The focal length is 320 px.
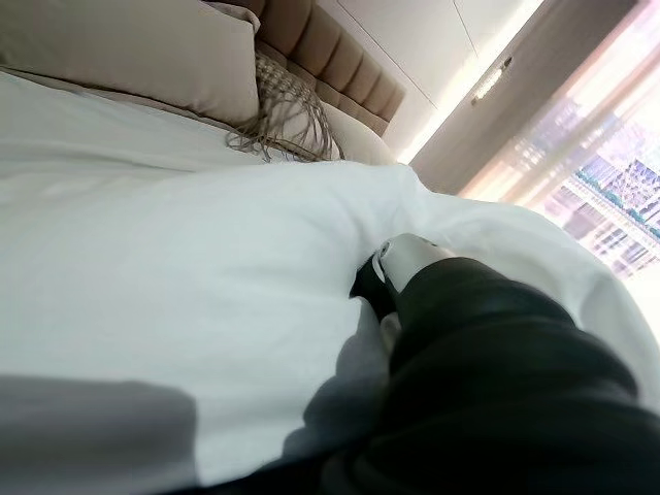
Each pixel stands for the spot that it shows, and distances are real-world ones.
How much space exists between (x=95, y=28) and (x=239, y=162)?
0.380 m

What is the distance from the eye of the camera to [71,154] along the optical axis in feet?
1.623

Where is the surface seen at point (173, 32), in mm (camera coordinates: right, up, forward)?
(-387, 543, 784)

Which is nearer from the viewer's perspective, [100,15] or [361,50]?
[100,15]

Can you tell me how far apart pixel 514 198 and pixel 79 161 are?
8.443ft

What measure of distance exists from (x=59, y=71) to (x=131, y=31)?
186 millimetres

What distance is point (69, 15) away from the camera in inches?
24.01

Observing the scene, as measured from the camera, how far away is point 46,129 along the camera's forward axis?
0.503 meters

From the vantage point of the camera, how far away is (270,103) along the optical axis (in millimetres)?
1023

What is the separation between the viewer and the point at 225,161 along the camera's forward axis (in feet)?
2.567

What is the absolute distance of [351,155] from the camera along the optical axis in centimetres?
139.6

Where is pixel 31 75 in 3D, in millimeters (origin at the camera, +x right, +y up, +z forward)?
(-563, 333, 589)

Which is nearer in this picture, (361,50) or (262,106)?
(262,106)

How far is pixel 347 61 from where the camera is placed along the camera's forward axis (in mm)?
1520

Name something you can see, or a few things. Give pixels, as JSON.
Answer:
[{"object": "duvet", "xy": [155, 309]}]

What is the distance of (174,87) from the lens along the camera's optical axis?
0.796 metres

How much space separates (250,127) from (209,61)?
197 millimetres

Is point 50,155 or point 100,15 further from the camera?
point 100,15
